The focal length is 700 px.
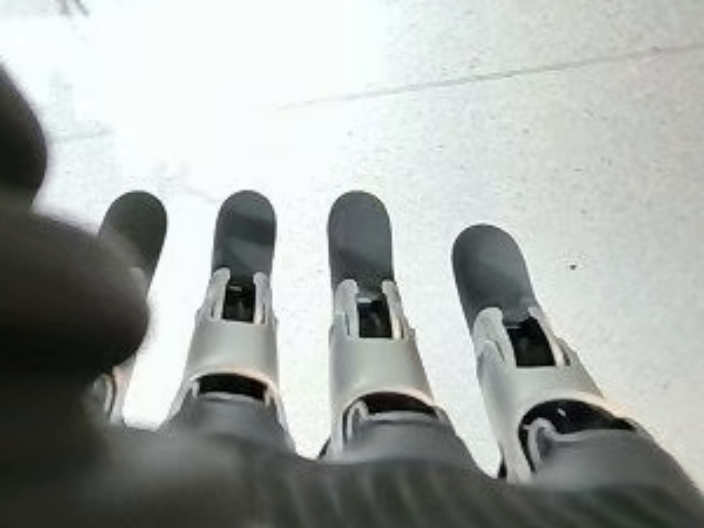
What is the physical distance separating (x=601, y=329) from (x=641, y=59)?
0.234 meters

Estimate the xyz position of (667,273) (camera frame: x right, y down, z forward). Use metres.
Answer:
(0.268, 0.005, 0.663)

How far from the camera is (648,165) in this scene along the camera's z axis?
2.044 ft

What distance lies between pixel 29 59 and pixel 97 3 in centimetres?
7.0

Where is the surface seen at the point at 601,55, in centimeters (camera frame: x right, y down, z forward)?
(19.6, -16.8, 58.4)

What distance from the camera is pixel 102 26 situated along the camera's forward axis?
1.682 feet

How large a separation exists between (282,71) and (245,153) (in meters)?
0.073

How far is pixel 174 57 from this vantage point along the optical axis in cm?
53.0

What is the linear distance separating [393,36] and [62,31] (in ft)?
0.866

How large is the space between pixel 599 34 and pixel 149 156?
37.1 centimetres

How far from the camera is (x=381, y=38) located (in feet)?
1.825

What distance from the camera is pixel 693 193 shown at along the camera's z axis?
0.639 m

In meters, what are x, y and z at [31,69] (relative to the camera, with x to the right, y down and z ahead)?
(-0.251, -0.153, 0.507)

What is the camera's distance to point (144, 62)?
526mm

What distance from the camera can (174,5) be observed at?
1.699 feet

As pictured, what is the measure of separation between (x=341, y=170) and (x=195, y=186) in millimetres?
122

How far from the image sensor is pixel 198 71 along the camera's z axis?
21.10 inches

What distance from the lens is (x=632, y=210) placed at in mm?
636
